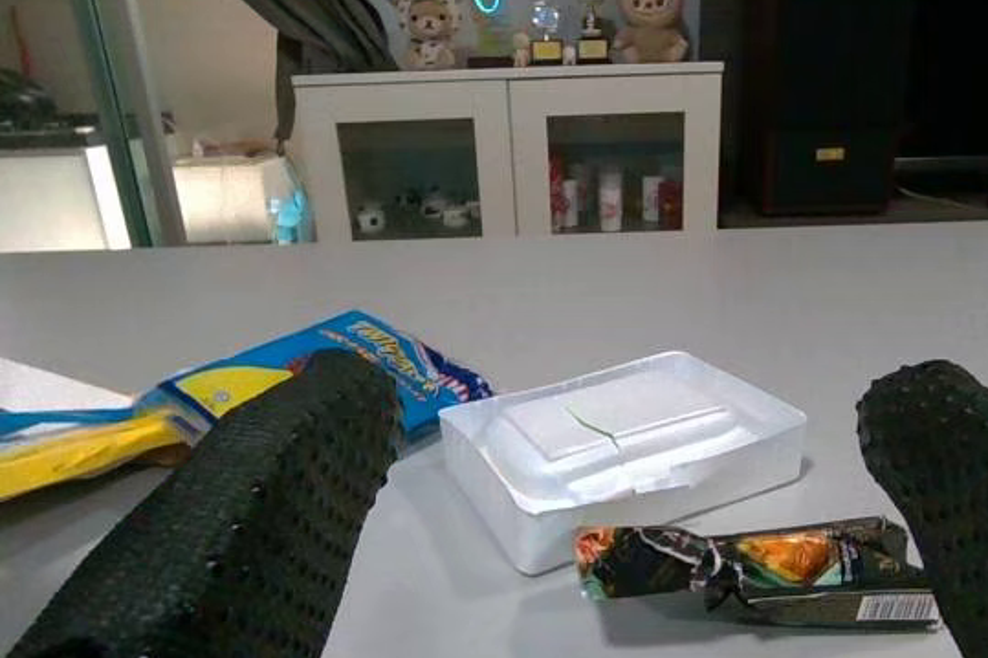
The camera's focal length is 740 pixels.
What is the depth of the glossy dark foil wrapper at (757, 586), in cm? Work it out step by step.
Real size ≈ 2.8 cm
Edges: (757, 532), (757, 620)
Size in the image = 620 − 532 = 88 px
Distance = focal length × real size / size in the image = 740 × 2.8 / 88 = 23.5 cm
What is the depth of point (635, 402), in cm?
35.8
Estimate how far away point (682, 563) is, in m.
0.238
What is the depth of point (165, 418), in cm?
34.6
